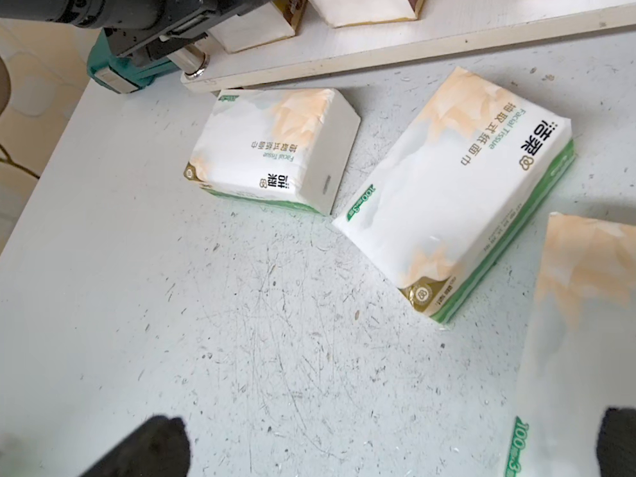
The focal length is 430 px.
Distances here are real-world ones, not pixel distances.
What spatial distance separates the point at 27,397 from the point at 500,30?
1.803 ft

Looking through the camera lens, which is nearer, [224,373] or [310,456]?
[310,456]

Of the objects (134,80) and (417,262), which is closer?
(417,262)

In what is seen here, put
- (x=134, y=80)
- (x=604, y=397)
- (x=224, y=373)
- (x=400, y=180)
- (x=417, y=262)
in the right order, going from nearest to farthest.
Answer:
(x=604, y=397)
(x=417, y=262)
(x=400, y=180)
(x=224, y=373)
(x=134, y=80)

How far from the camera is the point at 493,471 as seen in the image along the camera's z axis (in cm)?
24.4

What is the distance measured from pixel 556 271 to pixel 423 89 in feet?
0.678

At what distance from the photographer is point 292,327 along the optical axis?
352 mm

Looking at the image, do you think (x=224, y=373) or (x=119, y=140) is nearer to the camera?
(x=224, y=373)

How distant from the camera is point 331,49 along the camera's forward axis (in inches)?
13.13

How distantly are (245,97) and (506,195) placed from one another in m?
0.247

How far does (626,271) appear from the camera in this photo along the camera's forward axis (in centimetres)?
18.6

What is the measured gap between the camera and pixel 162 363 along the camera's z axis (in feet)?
1.365

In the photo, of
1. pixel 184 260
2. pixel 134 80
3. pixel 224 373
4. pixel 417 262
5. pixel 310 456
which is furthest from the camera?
pixel 134 80

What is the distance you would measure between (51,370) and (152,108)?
0.984 ft

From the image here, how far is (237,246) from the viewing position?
416 millimetres

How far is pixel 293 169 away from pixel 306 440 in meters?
0.180

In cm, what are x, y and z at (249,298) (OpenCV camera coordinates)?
(-5.4, 4.5, 38.7)

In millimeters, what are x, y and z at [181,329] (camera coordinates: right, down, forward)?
(-117, 73, 417)

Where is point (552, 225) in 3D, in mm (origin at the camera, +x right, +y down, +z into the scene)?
(126, -7, 214)

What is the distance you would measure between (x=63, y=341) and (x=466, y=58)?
48.4cm

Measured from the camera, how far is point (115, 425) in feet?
1.382

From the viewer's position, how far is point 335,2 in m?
0.306

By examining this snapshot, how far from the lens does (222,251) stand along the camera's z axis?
424 millimetres
